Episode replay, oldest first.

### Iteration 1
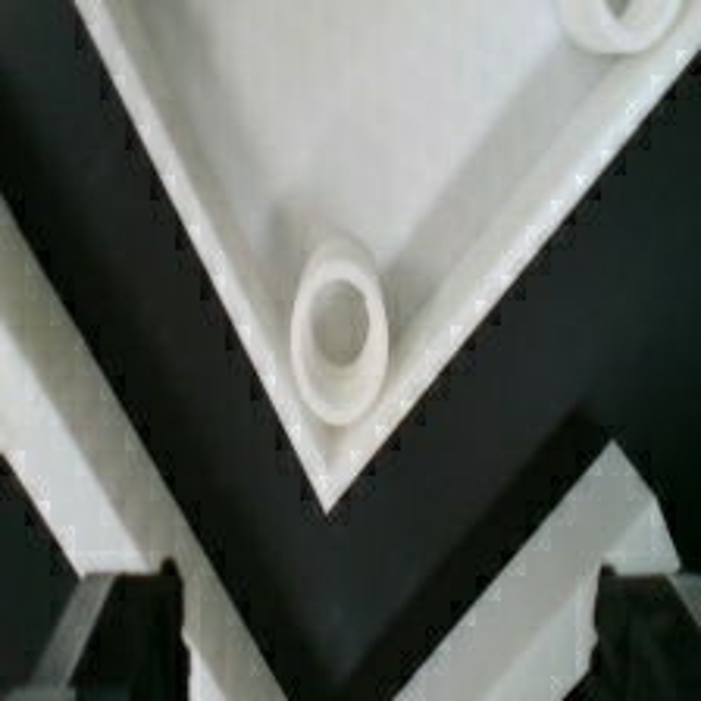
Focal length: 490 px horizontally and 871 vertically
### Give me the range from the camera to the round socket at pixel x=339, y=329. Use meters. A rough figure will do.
0.18 metres


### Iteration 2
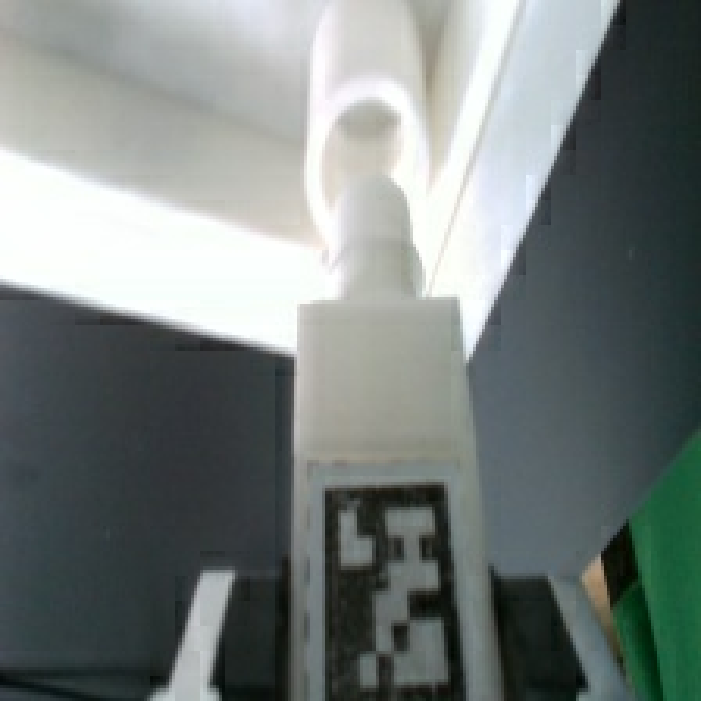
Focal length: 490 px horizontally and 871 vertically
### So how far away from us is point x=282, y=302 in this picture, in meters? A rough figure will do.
0.15 metres

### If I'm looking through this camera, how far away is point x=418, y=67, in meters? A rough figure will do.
0.13 metres


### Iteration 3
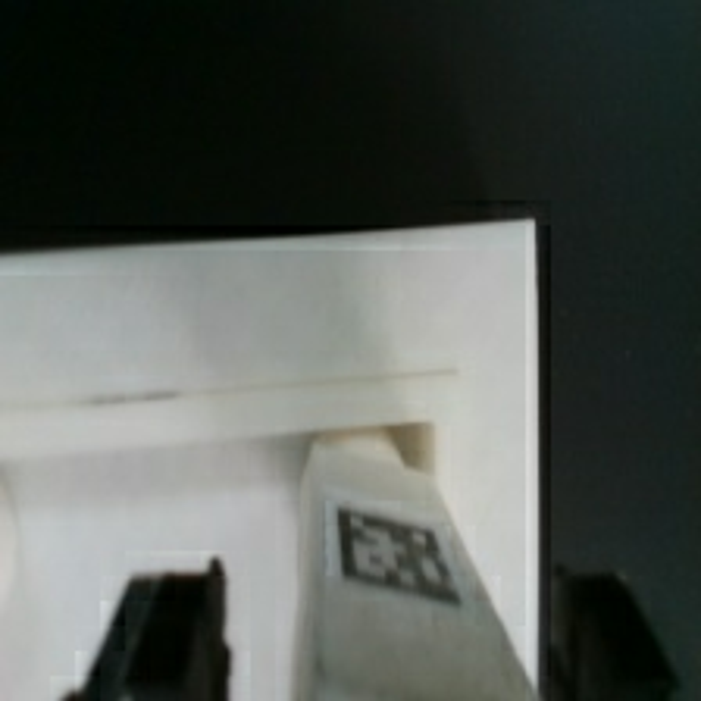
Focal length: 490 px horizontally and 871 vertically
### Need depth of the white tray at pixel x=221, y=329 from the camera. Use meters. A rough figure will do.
0.12 metres

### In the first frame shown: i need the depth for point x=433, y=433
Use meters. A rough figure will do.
0.20 metres

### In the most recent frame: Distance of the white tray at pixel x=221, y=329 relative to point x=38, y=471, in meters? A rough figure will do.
0.07 metres


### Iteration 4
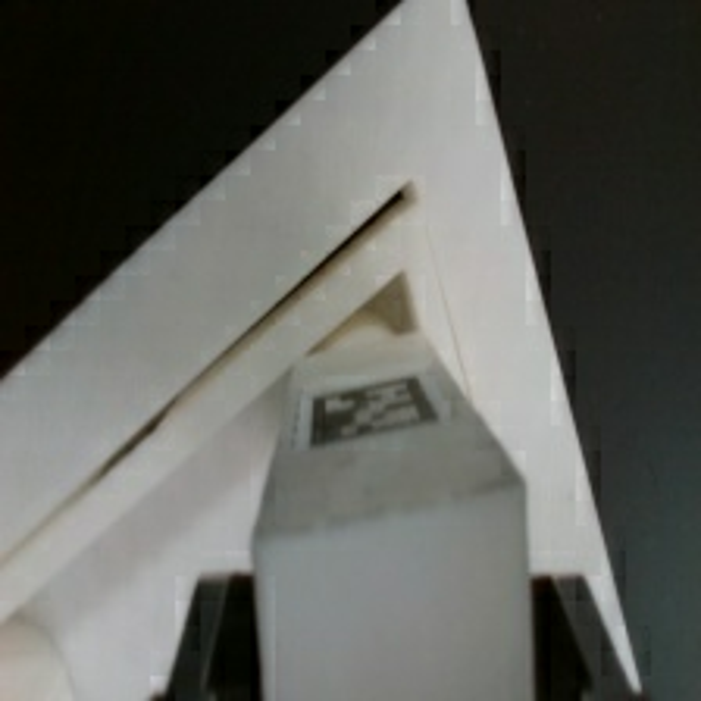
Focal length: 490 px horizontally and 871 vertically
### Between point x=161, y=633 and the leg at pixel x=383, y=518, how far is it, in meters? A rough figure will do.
0.11 metres

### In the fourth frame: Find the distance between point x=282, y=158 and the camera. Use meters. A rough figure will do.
0.11 metres

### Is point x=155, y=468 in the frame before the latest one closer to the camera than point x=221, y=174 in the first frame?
Yes

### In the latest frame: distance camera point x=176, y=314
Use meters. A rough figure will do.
0.11 metres

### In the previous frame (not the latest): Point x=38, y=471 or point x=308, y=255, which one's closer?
Point x=308, y=255

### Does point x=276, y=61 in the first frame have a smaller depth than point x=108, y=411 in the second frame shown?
Yes

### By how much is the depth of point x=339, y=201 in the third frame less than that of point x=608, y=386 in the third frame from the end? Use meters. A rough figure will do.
0.08 metres

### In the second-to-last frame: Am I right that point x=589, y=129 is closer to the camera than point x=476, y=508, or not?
No

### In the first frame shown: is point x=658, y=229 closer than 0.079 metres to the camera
No

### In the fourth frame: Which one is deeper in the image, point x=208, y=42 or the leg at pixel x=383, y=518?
Point x=208, y=42

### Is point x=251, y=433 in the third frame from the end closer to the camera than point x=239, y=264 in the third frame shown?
No

